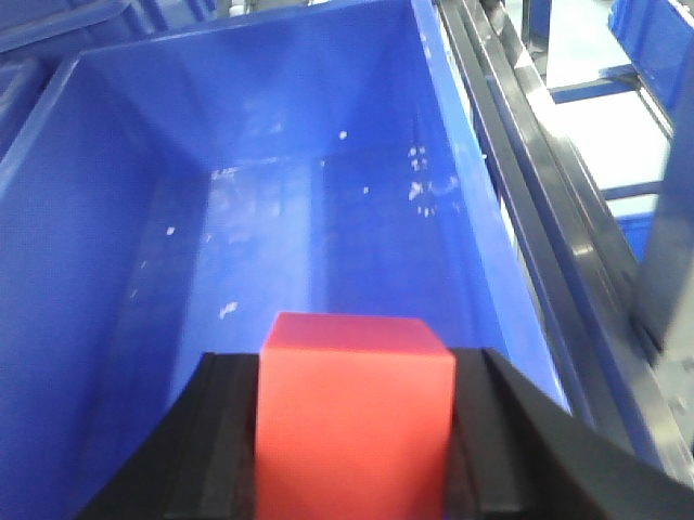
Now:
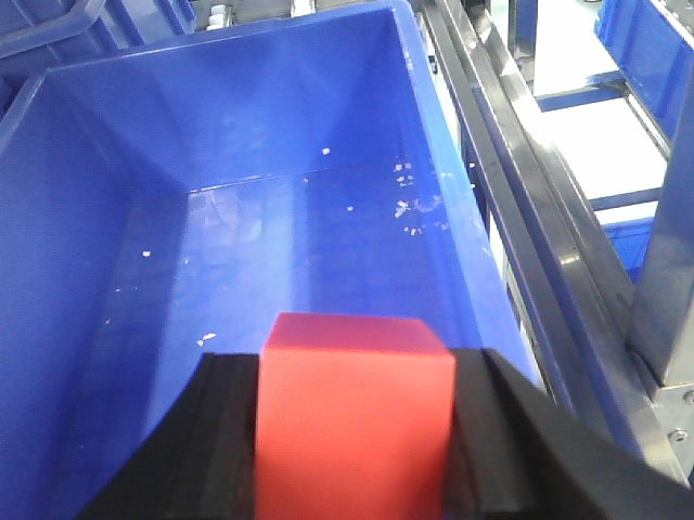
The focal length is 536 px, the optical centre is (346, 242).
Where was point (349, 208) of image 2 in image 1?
[365, 189]
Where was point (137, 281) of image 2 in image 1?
[161, 256]
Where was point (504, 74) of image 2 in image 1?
[519, 66]
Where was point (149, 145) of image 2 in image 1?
[173, 127]
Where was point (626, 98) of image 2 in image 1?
[638, 91]
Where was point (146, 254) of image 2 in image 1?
[171, 230]
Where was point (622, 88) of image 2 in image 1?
[634, 81]
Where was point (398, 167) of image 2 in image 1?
[412, 151]
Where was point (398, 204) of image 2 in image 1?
[412, 186]
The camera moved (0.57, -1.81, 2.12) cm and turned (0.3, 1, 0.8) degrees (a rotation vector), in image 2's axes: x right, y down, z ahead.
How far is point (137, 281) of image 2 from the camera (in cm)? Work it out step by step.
Match in image 1: (161, 256)
Lens distortion: small
Without the rotation = (161, 256) rotated by (-0.3, -1, -0.8) degrees = (151, 262)
Shift in y = 262 - 281 = -19 px
Pixels from centre = 262 - 242 = 20 px
Depth = (focal length * move down - pixels from centre * move ahead) / shift = (536 * (-1.81) - 20 * 2.12) / (-19) = (-970.16 - 42.4) / (-19) = -1012.56 / (-19) = 53.3 cm
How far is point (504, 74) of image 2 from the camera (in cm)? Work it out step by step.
Match in image 1: (519, 66)
Lens distortion: small
Without the rotation = (519, 66) rotated by (-0.3, -1, -0.8) degrees = (506, 68)
Shift in y = 68 - 74 = -6 px, too small to triangulate
Estimated depth ~ 70.6 cm
